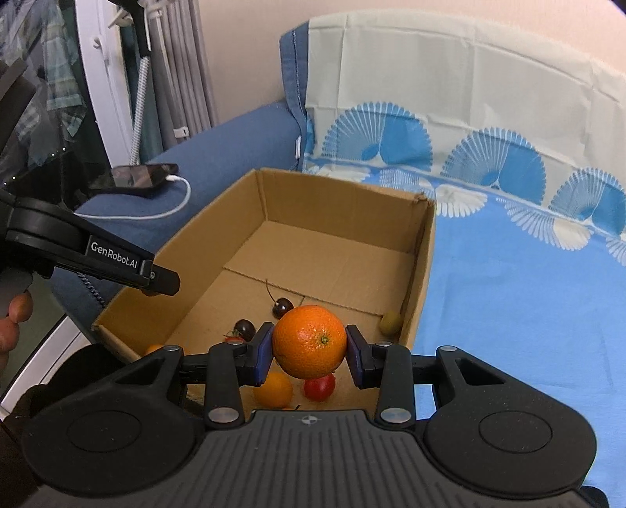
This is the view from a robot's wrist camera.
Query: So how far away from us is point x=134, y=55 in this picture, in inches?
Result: ~24.2 inches
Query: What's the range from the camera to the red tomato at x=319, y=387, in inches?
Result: ~10.4 inches
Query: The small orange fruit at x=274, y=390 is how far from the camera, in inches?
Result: ~10.1 inches
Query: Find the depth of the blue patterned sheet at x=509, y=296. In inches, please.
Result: ~15.1 inches
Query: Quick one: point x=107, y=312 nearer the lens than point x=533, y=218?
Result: yes
